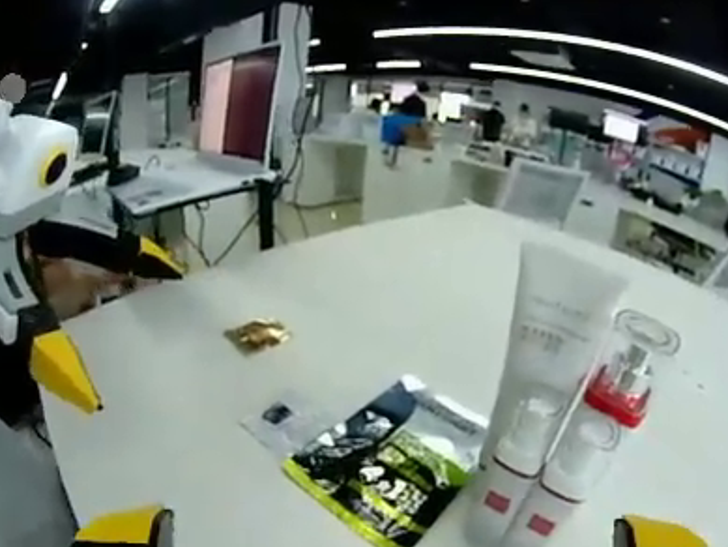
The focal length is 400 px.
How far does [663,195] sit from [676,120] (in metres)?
2.654

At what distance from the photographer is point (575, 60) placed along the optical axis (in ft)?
13.776

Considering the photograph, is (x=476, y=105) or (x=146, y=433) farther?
(x=476, y=105)

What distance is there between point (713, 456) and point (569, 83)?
5.658 metres

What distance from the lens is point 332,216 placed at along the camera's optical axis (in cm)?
358.6

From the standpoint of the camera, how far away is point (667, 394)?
1.195 feet

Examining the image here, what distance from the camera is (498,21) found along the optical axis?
156.16 inches

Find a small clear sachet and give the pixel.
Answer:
[279, 422]

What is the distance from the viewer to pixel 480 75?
4.901m

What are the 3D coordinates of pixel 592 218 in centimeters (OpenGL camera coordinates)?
(133.3, 37.2, -205.7)

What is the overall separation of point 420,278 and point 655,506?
46.4 centimetres

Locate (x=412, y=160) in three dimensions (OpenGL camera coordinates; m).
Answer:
(0.338, 0.821, -2.755)

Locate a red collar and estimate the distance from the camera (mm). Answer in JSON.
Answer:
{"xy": [627, 375], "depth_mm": 165}

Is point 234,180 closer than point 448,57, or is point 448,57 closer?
point 234,180

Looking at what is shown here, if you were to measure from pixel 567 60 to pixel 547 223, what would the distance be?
385.7cm

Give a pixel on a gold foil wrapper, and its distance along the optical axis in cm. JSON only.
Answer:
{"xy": [253, 332], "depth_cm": 44.7}

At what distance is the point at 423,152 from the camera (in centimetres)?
268.8

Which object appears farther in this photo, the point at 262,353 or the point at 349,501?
the point at 262,353

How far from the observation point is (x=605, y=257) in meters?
0.848

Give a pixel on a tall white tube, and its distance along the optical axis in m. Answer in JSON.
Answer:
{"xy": [556, 334], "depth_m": 0.189}

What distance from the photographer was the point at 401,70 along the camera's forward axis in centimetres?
499.5
